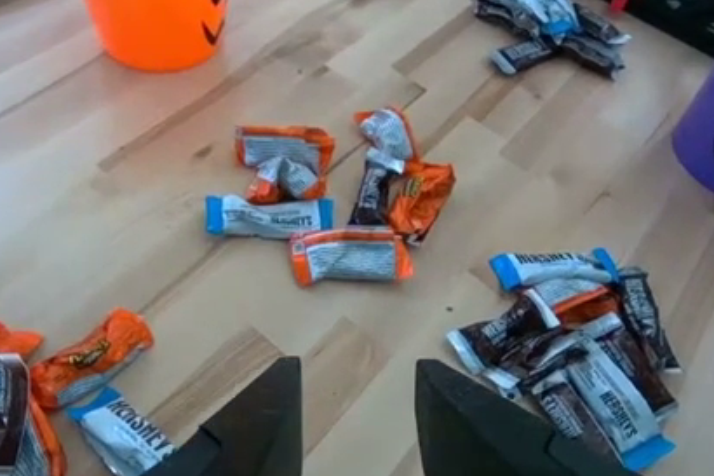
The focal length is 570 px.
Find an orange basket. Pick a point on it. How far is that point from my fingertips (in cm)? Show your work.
Where the fingertips would meet: at (362, 382), depth ≈ 11.0 cm
Orange basket: at (155, 2), depth ≈ 42.1 cm
Forward = object depth - fingertip depth = 42.1 - 11.0 = 31.1 cm
Right of the fingertips ≈ -12.5 cm
Down from the fingertips ≈ -23.0 cm
Total distance = √(forward² + right² + down²) = √(31.1² + (-12.5)² + (-23.0)²) = 40.7 cm
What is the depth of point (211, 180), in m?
0.432
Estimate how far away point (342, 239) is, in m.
0.398
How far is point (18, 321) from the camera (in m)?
0.356
